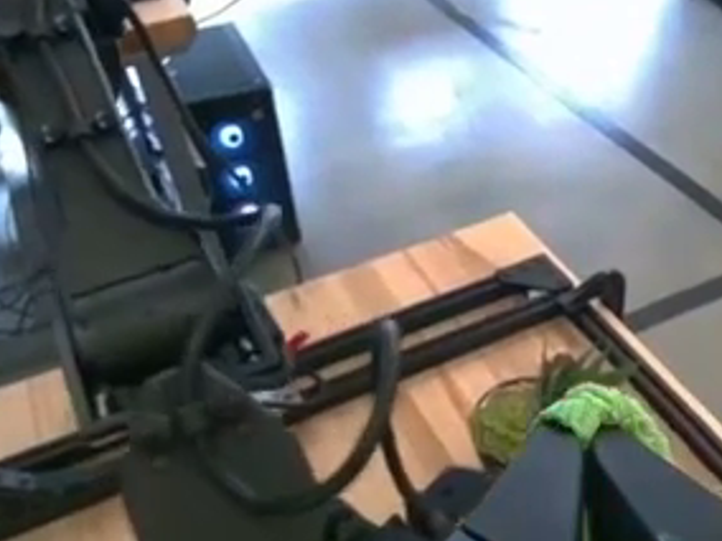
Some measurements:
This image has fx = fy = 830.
the spot at (230, 110) depth estimate (metres): 2.2
the spot at (214, 349) depth estimate (metres): 0.4
the spot at (494, 346) depth estimate (metres): 0.8
